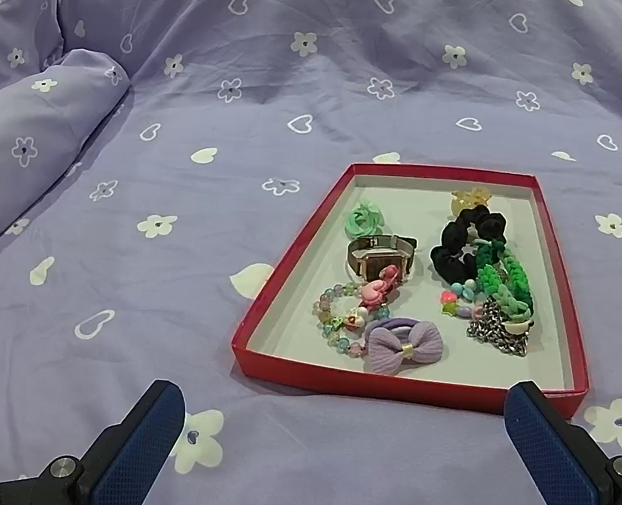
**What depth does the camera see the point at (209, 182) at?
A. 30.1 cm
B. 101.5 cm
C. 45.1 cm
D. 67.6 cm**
C

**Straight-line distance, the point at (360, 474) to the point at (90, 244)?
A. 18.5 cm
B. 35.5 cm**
B

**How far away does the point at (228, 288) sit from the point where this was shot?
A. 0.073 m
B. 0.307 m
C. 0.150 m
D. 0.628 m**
B

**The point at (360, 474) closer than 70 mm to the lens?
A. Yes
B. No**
B

